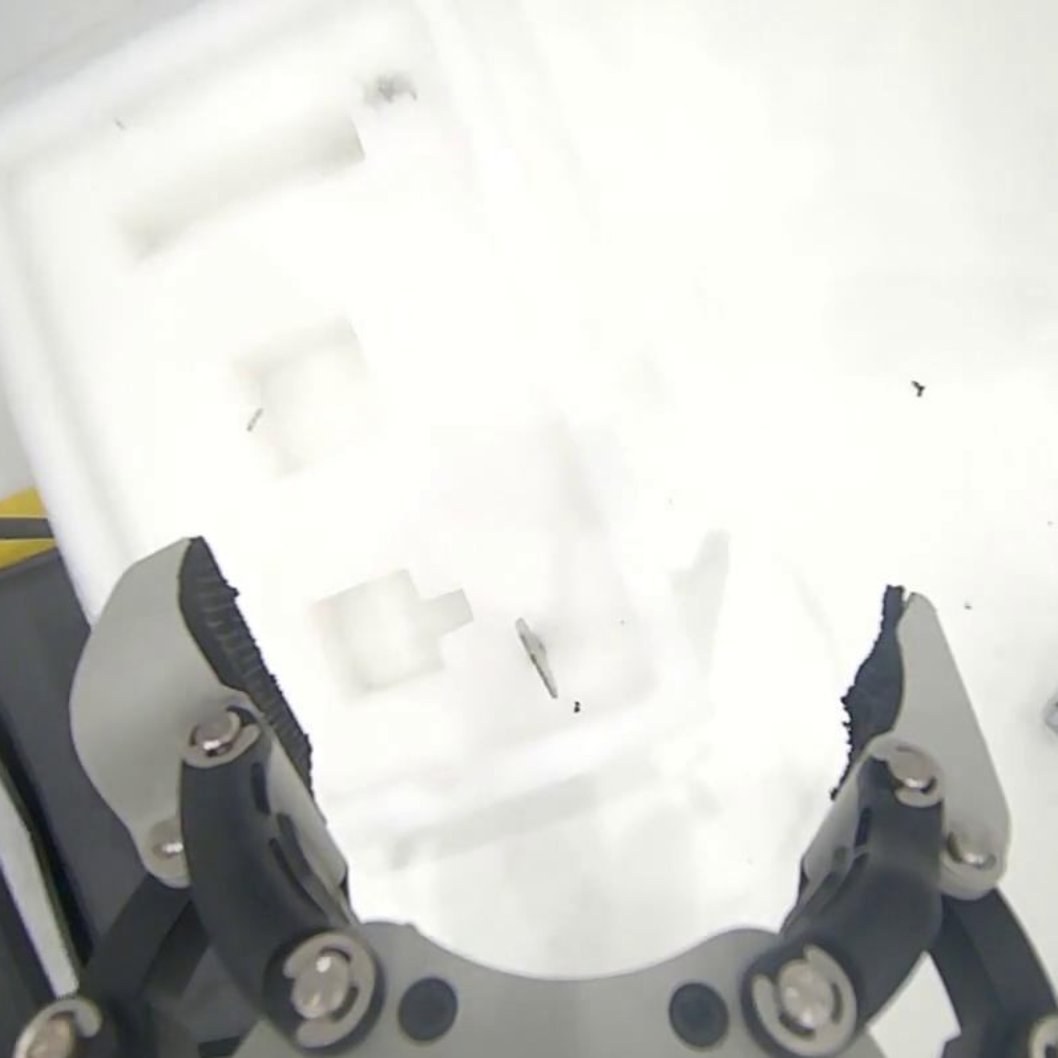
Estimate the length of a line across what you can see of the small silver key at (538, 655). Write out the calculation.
Physical size ≈ 2.9 cm
Opposite edges: (519, 619), (559, 694)
Size in the image = √((559 − 519)² + (694 − 619)²) = 85 px
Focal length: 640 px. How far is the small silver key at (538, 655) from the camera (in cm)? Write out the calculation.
Depth = focal length × physical size ÷ size in the image = 640 × 2.9 ÷ 85 = 21.8 cm
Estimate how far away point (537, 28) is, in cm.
24.2
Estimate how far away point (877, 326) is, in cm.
24.5
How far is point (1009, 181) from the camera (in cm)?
23.9
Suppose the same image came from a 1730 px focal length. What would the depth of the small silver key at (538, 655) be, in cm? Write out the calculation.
Depth = focal length × physical size ÷ size in the image = 1730 × 2.9 ÷ 85 = 59.0 cm
